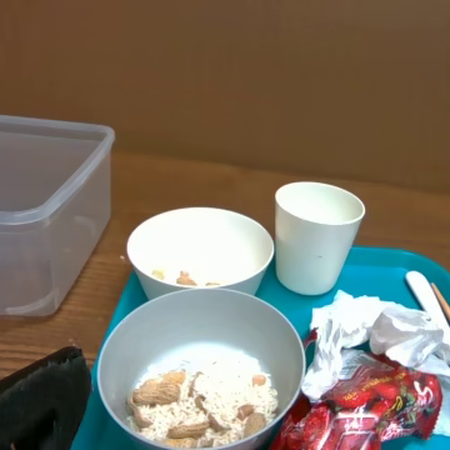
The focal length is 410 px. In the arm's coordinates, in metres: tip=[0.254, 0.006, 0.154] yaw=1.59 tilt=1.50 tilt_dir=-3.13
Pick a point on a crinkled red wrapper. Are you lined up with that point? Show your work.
Crinkled red wrapper: at (380, 405)
Going straight down, the gripper lands: below the picture
Offset right in the picture ≈ 0.066 m
Offset up in the picture ≈ 0.072 m
Picture right, in the arm's axes = (cos(yaw), sin(yaw)) = (cos(1.59), sin(1.59)) = (-0.019, 1.000)
Picture up, in the arm's axes = (-sin(yaw), cos(yaw)) = (-1.000, -0.019)
Move = offset right × picture right + offset up × picture up = 0.066 × (-0.019, 1.000) + 0.072 × (-1.000, -0.019) = (-0.073, 0.065) m
Target = tip + move = (0.254, 0.006) + (-0.073, 0.065) = (0.181, 0.071) m
Length of the move = √((-0.073)² + 0.065²) = 0.098 m
Lined up (within 0.02 m)? 0.098 ≥ 0.02, so no
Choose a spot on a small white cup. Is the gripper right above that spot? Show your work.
Small white cup: at (320, 210)
Going straight down, the gripper lands: below the picture
Offset right in the picture ≈ 0.047 m
Offset up in the picture ≈ 0.272 m
Picture right, in the arm's axes = (cos(yaw), sin(yaw)) = (cos(1.59), sin(1.59)) = (-0.019, 1.000)
Picture up, in the arm's axes = (-sin(yaw), cos(yaw)) = (-1.000, -0.019)
Move = offset right × picture right + offset up × picture up = 0.047 × (-0.019, 1.000) + 0.272 × (-1.000, -0.019) = (-0.273, 0.042) m
Target = tip + move = (0.254, 0.006) + (-0.273, 0.042) = (-0.019, 0.048) m
Length of the move = √((-0.273)² + 0.042²) = 0.276 m
Lined up (within 0.02 m)? 0.276 ≥ 0.02, so no
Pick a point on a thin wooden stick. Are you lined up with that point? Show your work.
Thin wooden stick: at (441, 300)
Going straight down, the gripper lands: below the picture
Offset right in the picture ≈ 0.170 m
Offset up in the picture ≈ 0.230 m
Picture right, in the arm's axes = (cos(yaw), sin(yaw)) = (cos(1.59), sin(1.59)) = (-0.019, 1.000)
Picture up, in the arm's axes = (-sin(yaw), cos(yaw)) = (-1.000, -0.019)
Move = offset right × picture right + offset up × picture up = 0.170 × (-0.019, 1.000) + 0.230 × (-1.000, -0.019) = (-0.233, 0.166) m
Target = tip + move = (0.254, 0.006) + (-0.233, 0.166) = (0.021, 0.172) m
Length of the move = √((-0.233)² + 0.166²) = 0.286 m
Lined up (within 0.02 m)? 0.286 ≥ 0.02, so no
